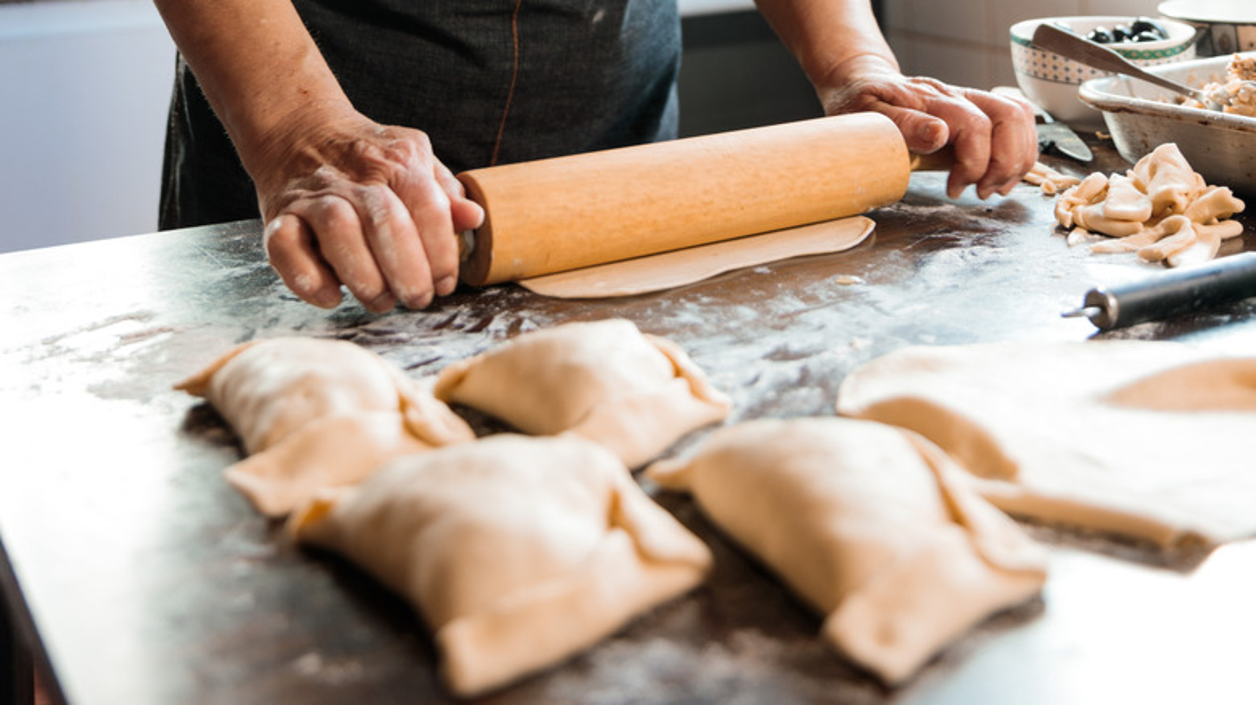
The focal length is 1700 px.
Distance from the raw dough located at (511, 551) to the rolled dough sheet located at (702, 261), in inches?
about 13.1 inches
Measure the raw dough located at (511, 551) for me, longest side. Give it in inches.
about 6.2 inches
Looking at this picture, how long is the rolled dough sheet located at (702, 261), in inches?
about 7.6 inches
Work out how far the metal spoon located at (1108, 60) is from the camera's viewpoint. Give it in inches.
about 42.1 inches
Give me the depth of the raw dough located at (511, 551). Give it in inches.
about 24.8 inches
